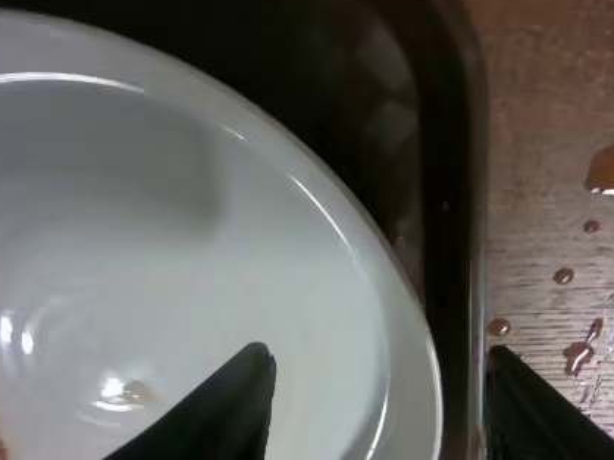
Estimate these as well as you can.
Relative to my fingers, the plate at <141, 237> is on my left.
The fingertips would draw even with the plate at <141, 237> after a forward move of 3.8 cm.
